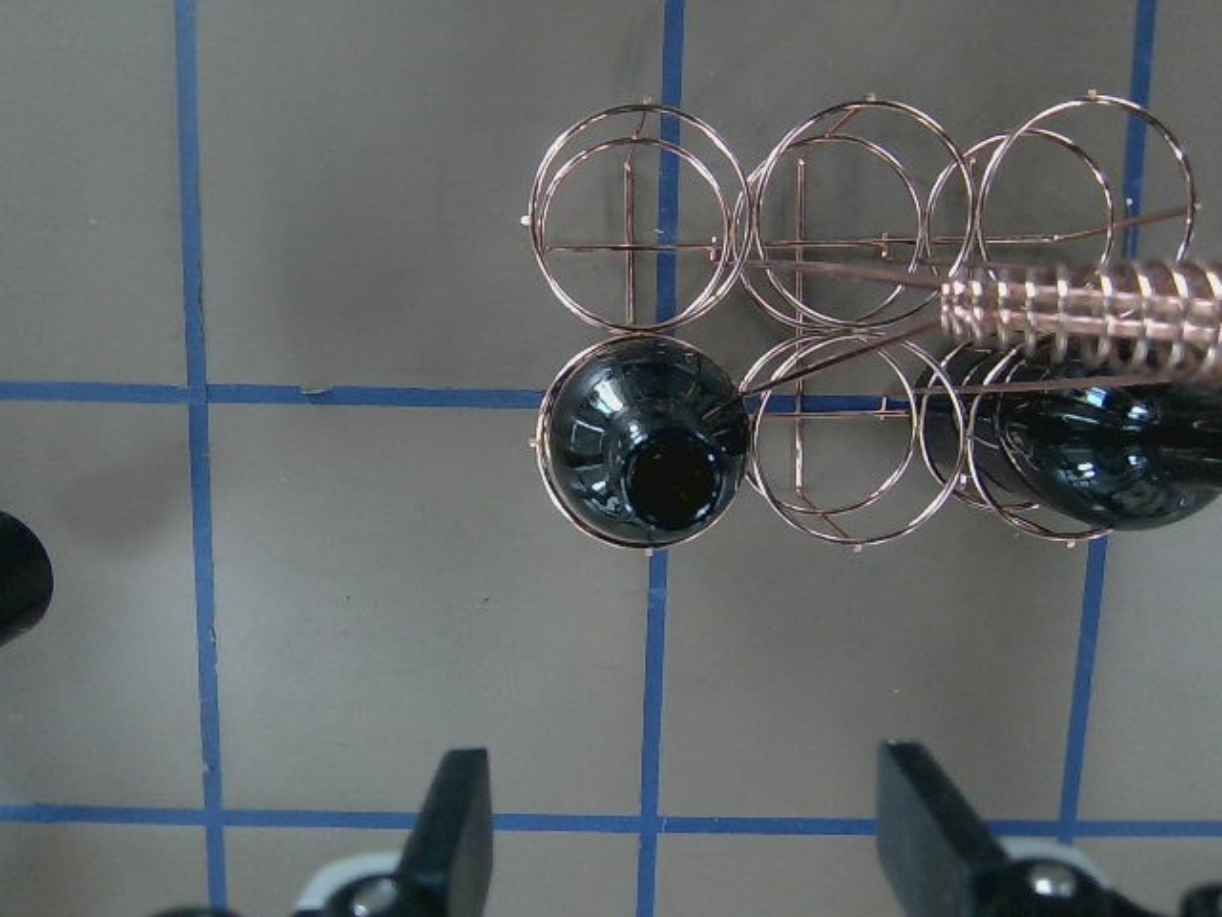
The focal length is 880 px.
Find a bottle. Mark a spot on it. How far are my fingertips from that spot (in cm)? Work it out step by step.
Where the fingertips would meet: pixel (681, 784), depth ≈ 16.0 cm
Bottle: pixel (642, 438), depth ≈ 21.3 cm
Ahead = object depth − fingertip depth = 21.3 − 16.0 = 5.3 cm
Right of the fingertips ≈ -0.6 cm
Down from the fingertips ≈ -6.3 cm
Straight-line distance = √(ahead² + right² + down²) = √(5.3² + (-0.6)² + (-6.3)²) = 8.3 cm
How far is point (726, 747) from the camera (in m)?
0.49
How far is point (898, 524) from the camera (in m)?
0.48
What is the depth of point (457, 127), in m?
0.45
